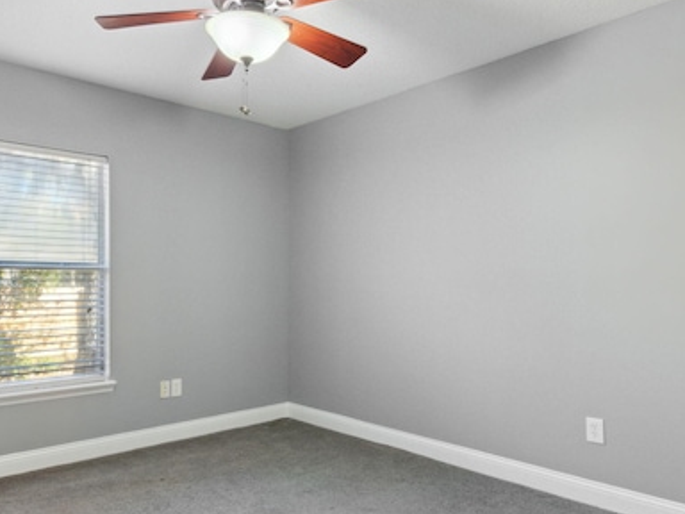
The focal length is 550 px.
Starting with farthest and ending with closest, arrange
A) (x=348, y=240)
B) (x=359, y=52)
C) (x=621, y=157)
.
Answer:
1. (x=348, y=240)
2. (x=621, y=157)
3. (x=359, y=52)

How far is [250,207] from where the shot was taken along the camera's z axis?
176 inches

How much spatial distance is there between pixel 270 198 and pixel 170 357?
5.13 feet

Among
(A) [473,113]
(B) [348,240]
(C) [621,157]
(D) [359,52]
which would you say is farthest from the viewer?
(B) [348,240]

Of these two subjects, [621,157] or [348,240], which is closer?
[621,157]

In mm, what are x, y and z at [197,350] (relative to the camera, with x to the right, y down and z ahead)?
(-1101, 706, 4038)

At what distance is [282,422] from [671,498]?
2.65 metres

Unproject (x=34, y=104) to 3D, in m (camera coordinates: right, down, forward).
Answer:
(-1.89, -0.94, 3.24)

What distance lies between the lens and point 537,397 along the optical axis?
128 inches

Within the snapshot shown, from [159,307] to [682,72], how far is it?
328 centimetres

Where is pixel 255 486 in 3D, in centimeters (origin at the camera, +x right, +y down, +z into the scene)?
(-49, 130, 303)

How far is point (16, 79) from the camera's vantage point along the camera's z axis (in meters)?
3.18

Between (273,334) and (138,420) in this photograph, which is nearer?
(138,420)

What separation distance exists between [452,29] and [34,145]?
249 centimetres

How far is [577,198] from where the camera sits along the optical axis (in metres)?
3.16

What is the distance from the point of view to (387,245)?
4041mm

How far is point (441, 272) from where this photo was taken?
12.3ft

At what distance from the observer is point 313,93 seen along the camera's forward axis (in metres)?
3.90

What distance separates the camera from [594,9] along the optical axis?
2.92 metres

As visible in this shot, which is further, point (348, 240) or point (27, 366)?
point (348, 240)

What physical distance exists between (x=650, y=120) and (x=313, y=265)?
2.47m

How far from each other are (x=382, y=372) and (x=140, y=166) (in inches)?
88.7

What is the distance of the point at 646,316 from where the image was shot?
2899 millimetres
